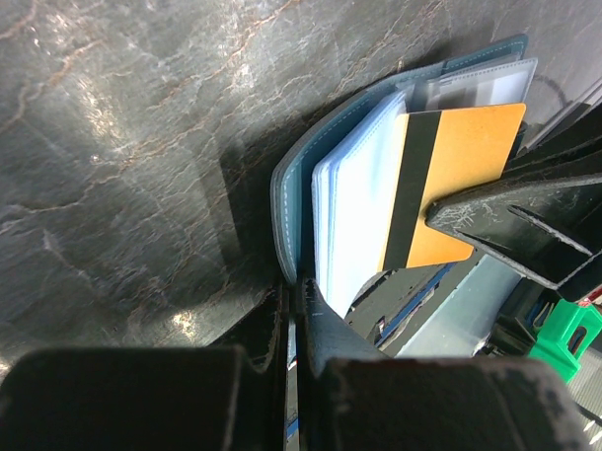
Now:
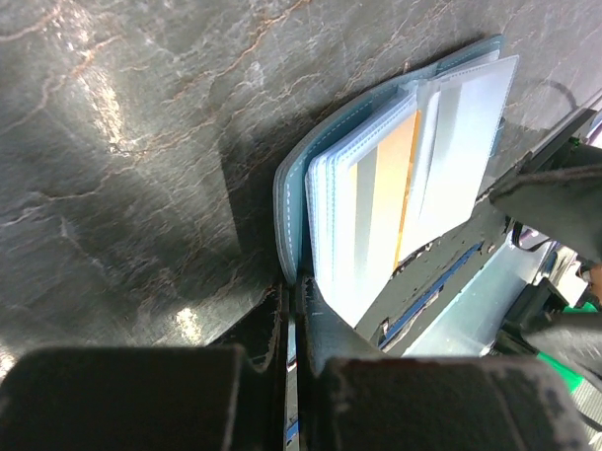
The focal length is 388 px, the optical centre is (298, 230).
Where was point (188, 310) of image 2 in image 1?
[179, 317]
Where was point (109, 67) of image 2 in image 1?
[89, 74]
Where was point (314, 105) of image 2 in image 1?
[306, 107]
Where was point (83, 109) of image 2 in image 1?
[63, 117]
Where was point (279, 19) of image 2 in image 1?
[269, 19]
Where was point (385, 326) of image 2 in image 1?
[381, 324]
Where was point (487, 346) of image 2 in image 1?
[482, 340]
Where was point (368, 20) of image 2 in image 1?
[361, 18]
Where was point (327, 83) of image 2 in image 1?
[319, 84]
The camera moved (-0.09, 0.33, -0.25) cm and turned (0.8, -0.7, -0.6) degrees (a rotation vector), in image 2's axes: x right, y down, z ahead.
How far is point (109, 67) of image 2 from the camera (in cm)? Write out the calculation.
Match in image 1: (89, 74)
Lens distortion: small
Without the rotation = (89, 74) rotated by (-0.8, 0.7, 0.6) degrees = (98, 79)
Parallax in y = 79 − 67 = 12 px
Pixels from centre = 79 − 230 = -151 px
Depth = (focal length × move down − pixels from centre × move ahead) / parallax = (388 × 0.33 − (-151) × (-0.25)) / 12 = (128.04 − 37.75) / 12 = 90.29 / 12 = 7.5 cm
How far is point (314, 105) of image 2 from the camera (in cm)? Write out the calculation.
Match in image 1: (306, 107)
Lens distortion: small
Without the rotation = (306, 107) rotated by (-0.8, 0.7, 0.6) degrees = (312, 113)
Parallax in y = 113 − 105 = 8 px, too small to triangulate
Depth ≈ 12.2 cm
